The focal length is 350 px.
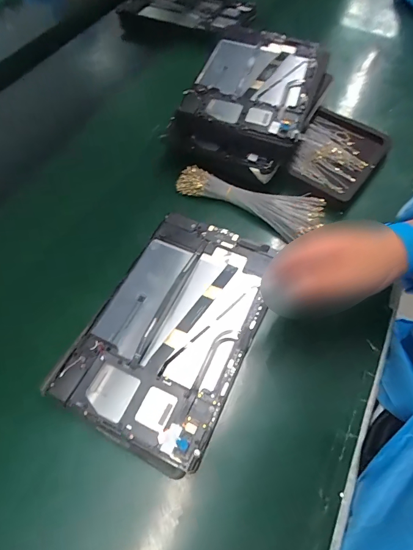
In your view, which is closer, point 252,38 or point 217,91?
point 217,91

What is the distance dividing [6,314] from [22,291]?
45 millimetres

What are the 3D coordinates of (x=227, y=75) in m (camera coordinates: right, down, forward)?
(0.029, -0.270, 0.479)

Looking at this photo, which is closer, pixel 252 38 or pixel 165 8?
pixel 252 38

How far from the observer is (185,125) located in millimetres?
442

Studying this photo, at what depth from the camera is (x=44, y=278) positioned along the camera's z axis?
56.5 centimetres

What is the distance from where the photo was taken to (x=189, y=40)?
0.669 meters

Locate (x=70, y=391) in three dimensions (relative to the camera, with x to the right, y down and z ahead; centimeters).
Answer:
(-12.3, 10.6, 32.1)

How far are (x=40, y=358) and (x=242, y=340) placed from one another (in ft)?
1.352

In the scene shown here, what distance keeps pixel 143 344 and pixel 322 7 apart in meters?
1.043

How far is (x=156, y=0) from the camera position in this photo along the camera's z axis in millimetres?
720

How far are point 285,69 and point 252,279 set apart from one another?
317 millimetres

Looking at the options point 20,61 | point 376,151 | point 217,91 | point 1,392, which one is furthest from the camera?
point 20,61

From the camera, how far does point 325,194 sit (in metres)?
0.452

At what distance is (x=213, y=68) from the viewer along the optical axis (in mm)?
479

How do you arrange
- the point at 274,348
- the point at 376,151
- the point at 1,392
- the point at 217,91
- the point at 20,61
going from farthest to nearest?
the point at 20,61
the point at 1,392
the point at 376,151
the point at 217,91
the point at 274,348

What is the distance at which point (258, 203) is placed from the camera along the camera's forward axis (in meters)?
0.439

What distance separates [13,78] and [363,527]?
2.743 feet

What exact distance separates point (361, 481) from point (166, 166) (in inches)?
16.80

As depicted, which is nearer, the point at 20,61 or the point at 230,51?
the point at 230,51

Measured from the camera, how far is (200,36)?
0.668m

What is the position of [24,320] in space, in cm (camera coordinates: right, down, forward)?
(-29.9, 7.5, 57.9)

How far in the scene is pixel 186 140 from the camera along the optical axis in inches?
18.13
